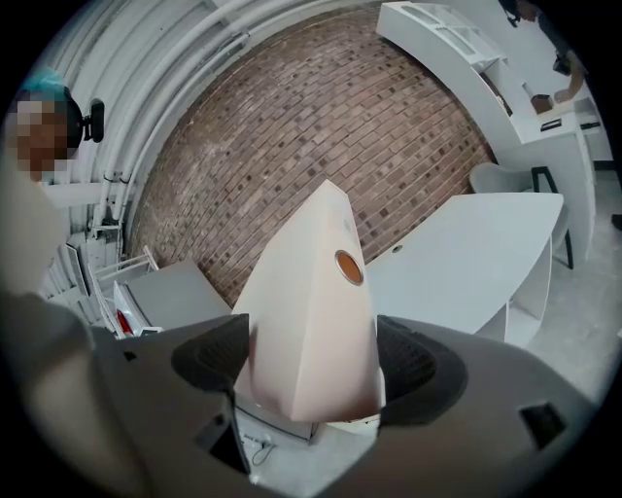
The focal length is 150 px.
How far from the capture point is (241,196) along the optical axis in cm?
81.5

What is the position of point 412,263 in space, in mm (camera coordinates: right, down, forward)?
(429, 73, 545)

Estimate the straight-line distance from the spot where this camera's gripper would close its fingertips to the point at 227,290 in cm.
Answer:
110.1

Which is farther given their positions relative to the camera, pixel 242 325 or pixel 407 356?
pixel 242 325

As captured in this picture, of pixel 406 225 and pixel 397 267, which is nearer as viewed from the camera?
pixel 397 267

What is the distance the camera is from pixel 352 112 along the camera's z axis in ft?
2.065

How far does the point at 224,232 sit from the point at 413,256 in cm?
107.0

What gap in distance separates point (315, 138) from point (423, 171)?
0.623 m

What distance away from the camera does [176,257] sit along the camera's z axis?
1.004 metres

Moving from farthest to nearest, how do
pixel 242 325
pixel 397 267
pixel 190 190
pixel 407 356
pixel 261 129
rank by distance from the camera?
1. pixel 190 190
2. pixel 261 129
3. pixel 397 267
4. pixel 242 325
5. pixel 407 356

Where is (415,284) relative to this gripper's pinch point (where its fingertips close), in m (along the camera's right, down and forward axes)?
(0.390, 0.089, 0.357)

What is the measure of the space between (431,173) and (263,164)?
0.952 m

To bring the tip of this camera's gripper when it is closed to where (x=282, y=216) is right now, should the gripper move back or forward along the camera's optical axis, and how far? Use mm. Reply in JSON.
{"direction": "forward", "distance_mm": 703}

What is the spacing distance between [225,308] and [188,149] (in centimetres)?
121.2

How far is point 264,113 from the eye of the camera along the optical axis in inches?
26.95

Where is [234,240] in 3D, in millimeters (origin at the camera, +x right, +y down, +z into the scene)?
(-490, -33, 885)

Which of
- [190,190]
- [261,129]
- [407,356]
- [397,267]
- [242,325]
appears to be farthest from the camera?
[190,190]

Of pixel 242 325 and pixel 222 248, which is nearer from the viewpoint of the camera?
pixel 242 325

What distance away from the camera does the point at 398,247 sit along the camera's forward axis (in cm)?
68.9

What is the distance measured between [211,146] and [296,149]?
0.613 metres

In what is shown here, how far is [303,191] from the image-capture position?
0.764 metres

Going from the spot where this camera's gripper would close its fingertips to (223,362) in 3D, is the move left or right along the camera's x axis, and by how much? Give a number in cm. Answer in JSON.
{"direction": "left", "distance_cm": 3.5}

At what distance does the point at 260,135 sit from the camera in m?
0.720

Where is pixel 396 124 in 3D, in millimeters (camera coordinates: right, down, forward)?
(474, -679, 609)

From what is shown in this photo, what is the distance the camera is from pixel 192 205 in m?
0.875

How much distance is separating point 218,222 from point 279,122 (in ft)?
2.389

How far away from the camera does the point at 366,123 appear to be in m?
0.634
